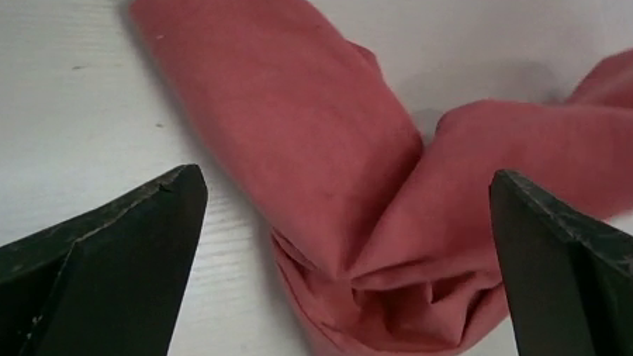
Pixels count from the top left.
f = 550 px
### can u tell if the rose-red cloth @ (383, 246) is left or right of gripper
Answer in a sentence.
With the gripper as reference, the rose-red cloth @ (383, 246) sits to the right.

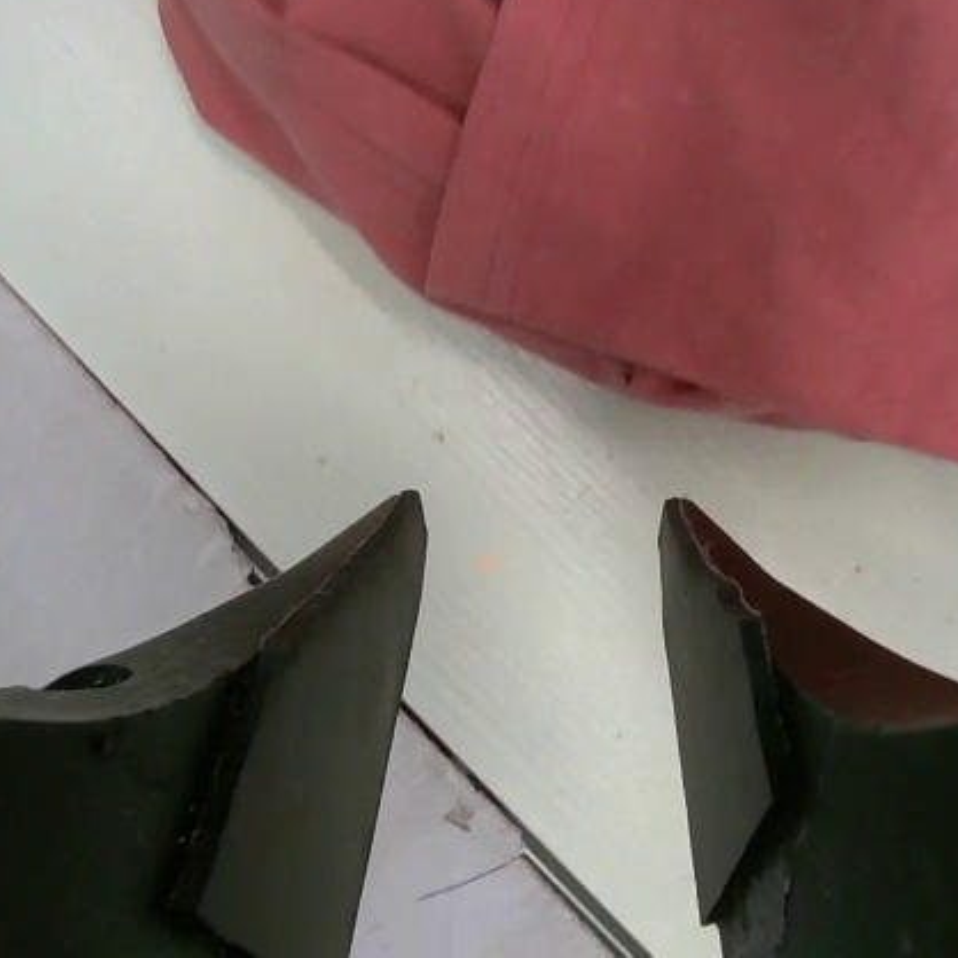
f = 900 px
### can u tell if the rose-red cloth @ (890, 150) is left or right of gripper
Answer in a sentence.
With the gripper as reference, the rose-red cloth @ (890, 150) sits to the right.

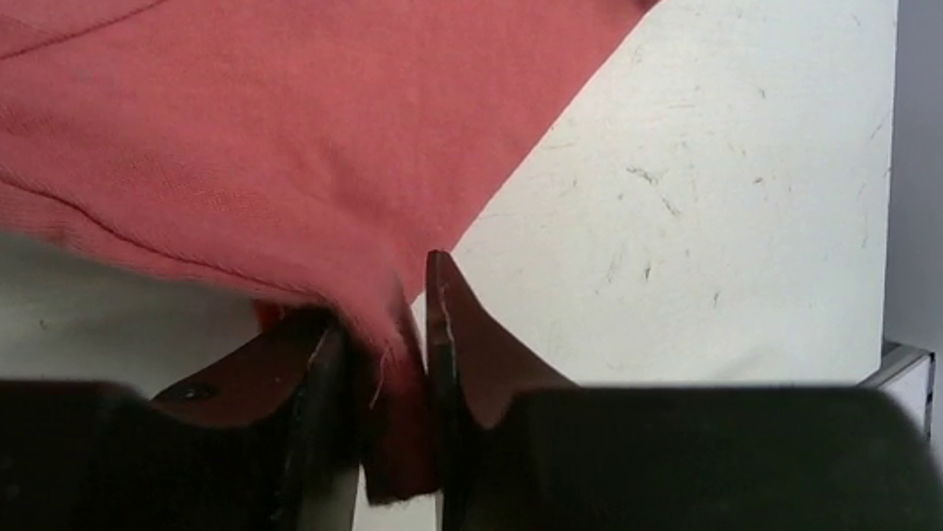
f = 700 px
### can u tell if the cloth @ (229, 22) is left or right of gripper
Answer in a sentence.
With the gripper as reference, the cloth @ (229, 22) sits to the left.

